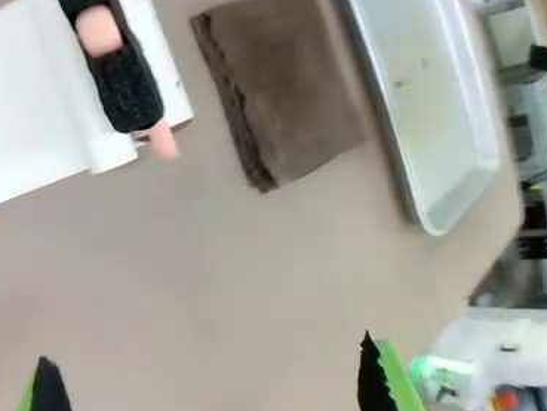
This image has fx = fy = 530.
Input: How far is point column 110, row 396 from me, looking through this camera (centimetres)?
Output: 34.4 centimetres
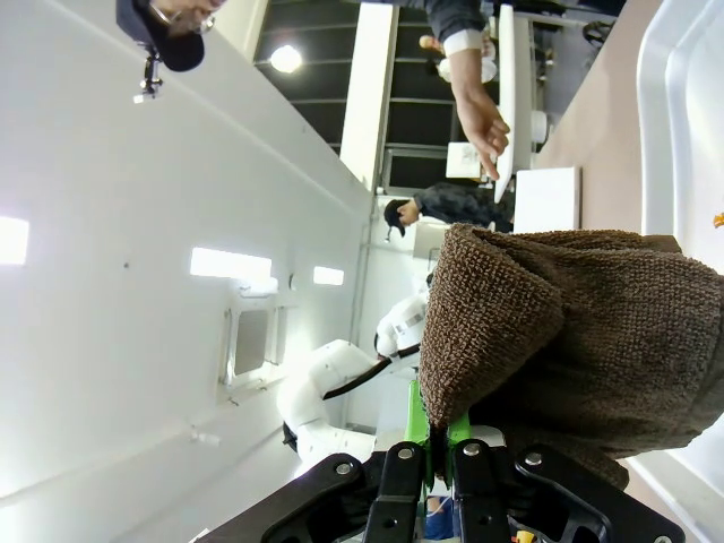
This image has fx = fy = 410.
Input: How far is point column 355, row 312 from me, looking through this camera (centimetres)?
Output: 584.5 centimetres
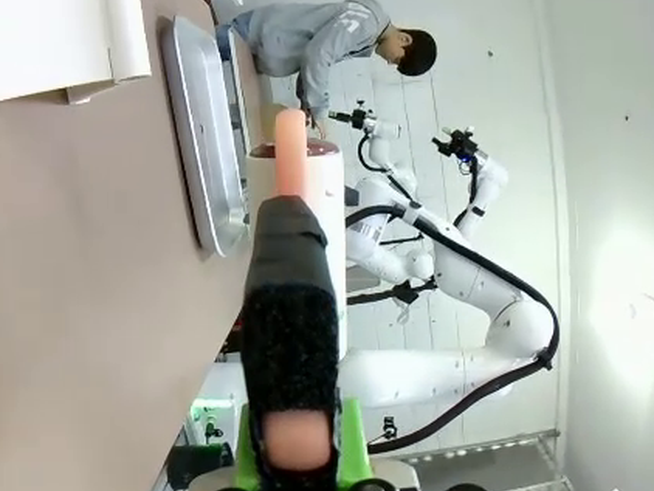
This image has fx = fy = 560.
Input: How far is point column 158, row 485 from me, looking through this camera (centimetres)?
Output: 51.5 centimetres
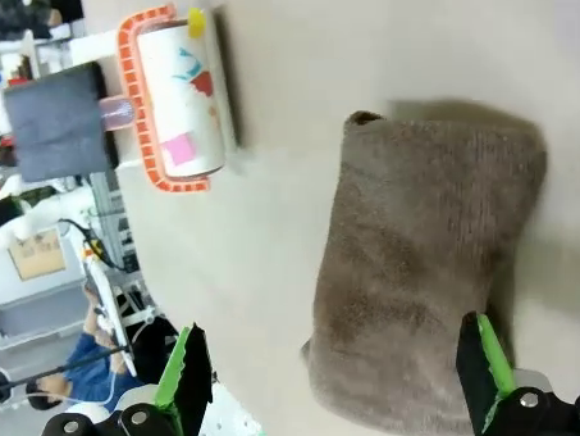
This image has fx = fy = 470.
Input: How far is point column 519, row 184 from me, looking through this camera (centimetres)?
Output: 15.2 centimetres
